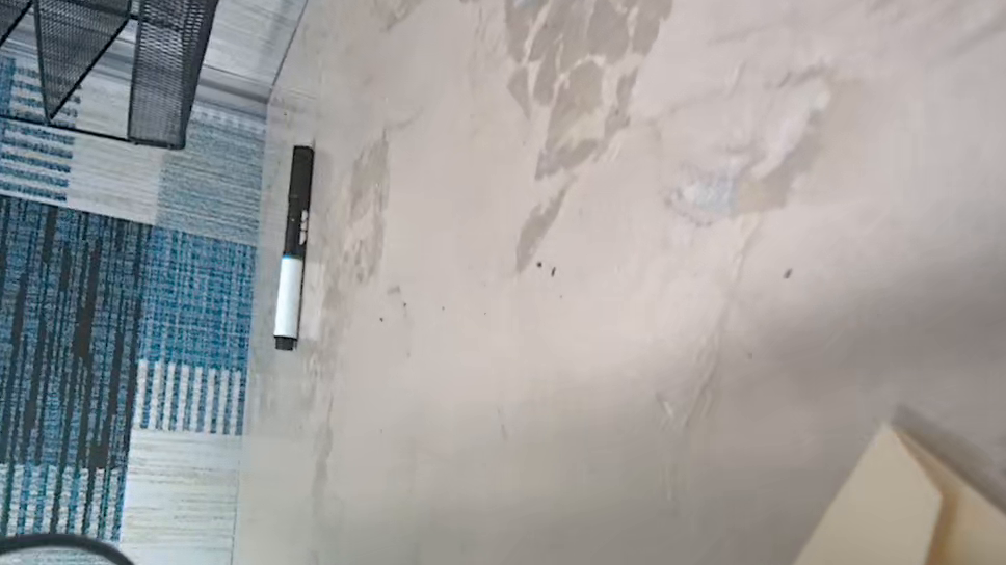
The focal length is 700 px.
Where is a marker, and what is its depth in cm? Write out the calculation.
Location: (306, 152)
Edge pixels: (284, 349), (302, 146)
Size in pixels = sqrt((302 - 284)^2 + (349 - 146)^2) = 204 px
Real size: about 14.7 cm
Depth = focal length * real size / size in pixels = 700 * 14.7 / 204 = 50.4 cm
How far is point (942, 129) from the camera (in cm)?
11.8
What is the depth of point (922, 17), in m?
0.12
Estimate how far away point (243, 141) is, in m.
0.84
